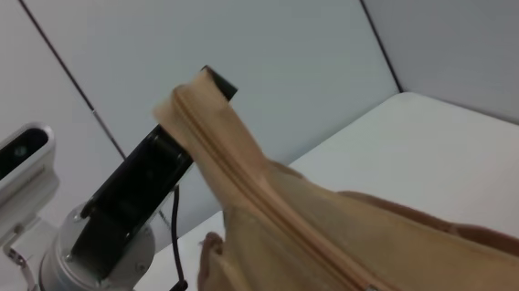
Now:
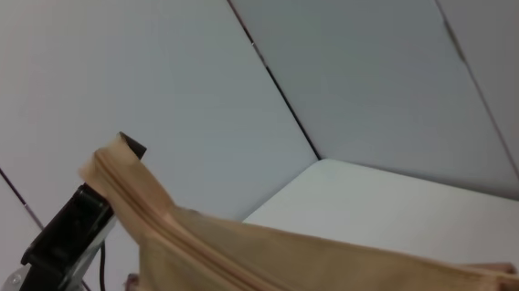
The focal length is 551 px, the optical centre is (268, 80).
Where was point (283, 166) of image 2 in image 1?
[361, 95]
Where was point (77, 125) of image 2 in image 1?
[148, 32]
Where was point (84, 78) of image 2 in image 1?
out of view
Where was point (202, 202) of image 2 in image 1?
[271, 124]
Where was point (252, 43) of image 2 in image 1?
out of view
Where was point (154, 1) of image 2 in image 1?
out of view
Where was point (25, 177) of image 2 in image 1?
[94, 82]
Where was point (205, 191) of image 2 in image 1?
[275, 113]
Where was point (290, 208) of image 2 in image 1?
[365, 141]
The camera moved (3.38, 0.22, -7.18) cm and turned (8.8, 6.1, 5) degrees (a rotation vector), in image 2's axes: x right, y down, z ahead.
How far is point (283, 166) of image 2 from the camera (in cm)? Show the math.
In image 1: (361, 95)
Lens distortion: small
Without the rotation = (361, 95) rotated by (-8.8, -6.1, -5) degrees = (307, 174)
Disparity in x = 307 − 283 = 24 px
Pixels from centre = 307 − 268 = 39 px
Depth = (focal length × move right − pixels from centre × move ahead) ÷ disparity = (551 × 3.38 − 39 × (-7.18)) ÷ 24 = (1862.38 − (-280.02)) ÷ 24 = 2142.4 ÷ 24 = 89.3 cm
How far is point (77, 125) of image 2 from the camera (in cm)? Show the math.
In image 1: (148, 32)
Lens distortion: small
Without the rotation = (148, 32) rotated by (-8.8, -6.1, -5) degrees = (85, 130)
Disparity in x = 85 − 77 = 8 px, too small to triangulate
Estimated depth ≈ 78.2 cm
